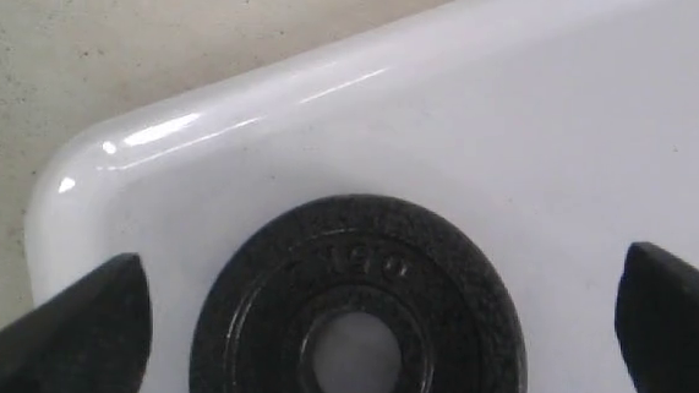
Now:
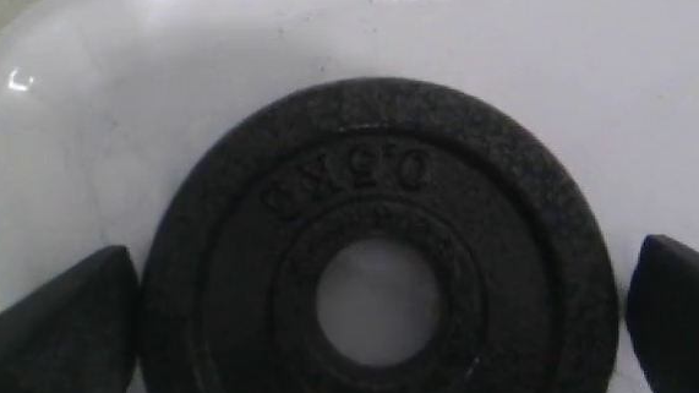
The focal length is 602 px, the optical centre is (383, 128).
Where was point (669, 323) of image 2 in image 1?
on the gripper
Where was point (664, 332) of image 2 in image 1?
on the gripper
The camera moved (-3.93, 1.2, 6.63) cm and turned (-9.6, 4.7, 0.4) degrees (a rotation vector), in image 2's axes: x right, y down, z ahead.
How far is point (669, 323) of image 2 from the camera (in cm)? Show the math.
In image 1: it moves with the camera, so can't triangulate
Estimated depth ≈ 10.6 cm
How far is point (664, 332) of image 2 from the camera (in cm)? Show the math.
In image 1: it moves with the camera, so can't triangulate
Estimated depth ≈ 10.7 cm
